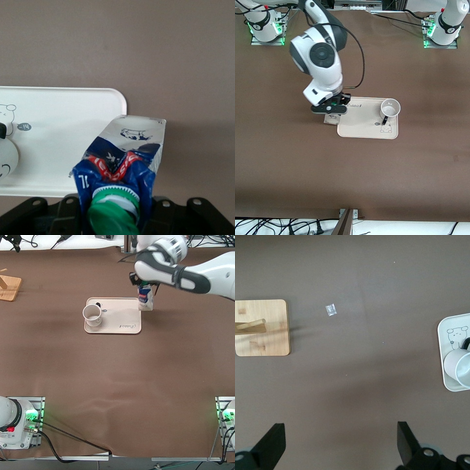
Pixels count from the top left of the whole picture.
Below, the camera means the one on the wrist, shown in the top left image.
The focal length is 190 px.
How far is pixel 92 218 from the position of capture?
99 millimetres

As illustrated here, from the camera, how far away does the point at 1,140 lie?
368mm

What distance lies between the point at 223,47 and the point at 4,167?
1.479 feet

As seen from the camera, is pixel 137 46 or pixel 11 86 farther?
pixel 11 86

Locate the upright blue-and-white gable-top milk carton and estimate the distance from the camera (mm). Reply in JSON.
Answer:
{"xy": [127, 164], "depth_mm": 117}

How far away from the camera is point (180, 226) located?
0.094 m

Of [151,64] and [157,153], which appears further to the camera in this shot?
[151,64]

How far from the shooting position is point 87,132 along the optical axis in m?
0.376

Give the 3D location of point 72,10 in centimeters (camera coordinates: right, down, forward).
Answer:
(-8.2, -19.7, 35.0)

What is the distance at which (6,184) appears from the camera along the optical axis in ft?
1.329

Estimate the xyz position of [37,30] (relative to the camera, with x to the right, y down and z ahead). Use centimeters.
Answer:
(-14.8, -16.3, 36.0)

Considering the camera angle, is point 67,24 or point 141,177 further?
point 67,24

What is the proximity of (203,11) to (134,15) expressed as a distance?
5.01 inches

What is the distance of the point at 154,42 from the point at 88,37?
122 millimetres

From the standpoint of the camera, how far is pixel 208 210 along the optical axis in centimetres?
9.4

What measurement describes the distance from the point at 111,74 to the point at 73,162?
0.191 metres

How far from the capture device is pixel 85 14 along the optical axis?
0.349m

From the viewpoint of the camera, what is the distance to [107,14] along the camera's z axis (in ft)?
1.137
